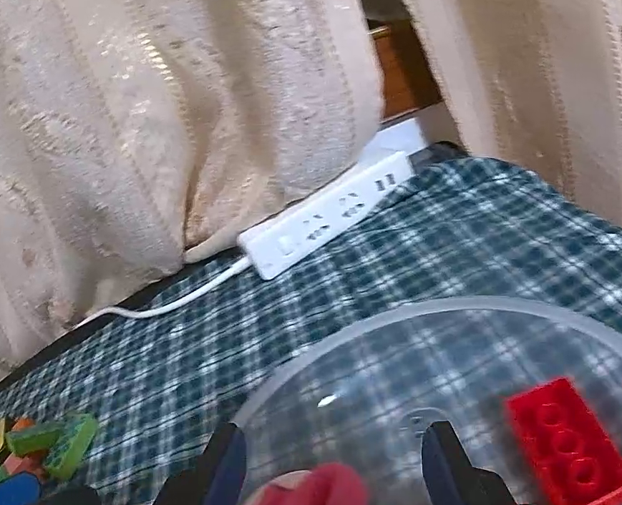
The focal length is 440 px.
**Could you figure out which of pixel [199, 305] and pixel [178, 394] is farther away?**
pixel [199, 305]

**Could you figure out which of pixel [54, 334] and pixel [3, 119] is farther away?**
pixel [54, 334]

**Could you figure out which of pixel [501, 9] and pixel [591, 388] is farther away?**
pixel [501, 9]

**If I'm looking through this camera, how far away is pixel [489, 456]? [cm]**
17.7cm

